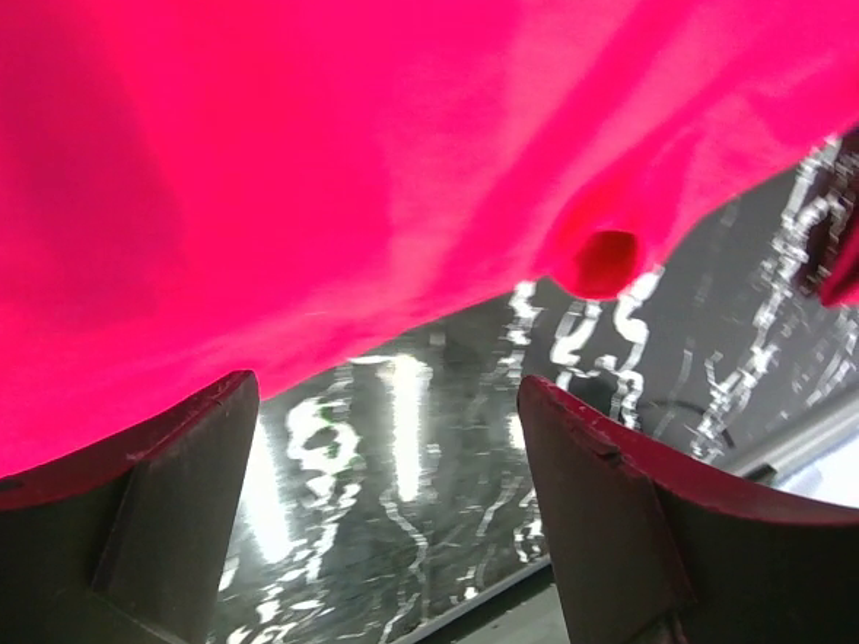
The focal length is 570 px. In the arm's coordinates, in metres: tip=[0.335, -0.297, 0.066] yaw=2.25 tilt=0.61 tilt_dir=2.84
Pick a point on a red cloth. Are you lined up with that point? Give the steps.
Red cloth: pixel (206, 168)
Where the gripper would land, going straight down: (313, 303)
Offset right in the picture ≈ -0.027 m
Offset up in the picture ≈ 0.049 m
Picture right, in the arm's axes = (cos(yaw), sin(yaw)) = (cos(2.25), sin(2.25)) = (-0.628, 0.778)
Picture up, in the arm's axes = (-sin(yaw), cos(yaw)) = (-0.778, -0.628)
Move = offset right · picture right + offset up · picture up = -0.027 · (-0.628, 0.778) + 0.049 · (-0.778, -0.628) = (-0.021, -0.052) m
Target = tip + move = (0.335, -0.297) + (-0.021, -0.052) = (0.314, -0.349) m
Length of the move = √((-0.021)² + (-0.052)²) = 0.056 m
Lined up (within 0.02 m)? 0.056 ≥ 0.02, so no
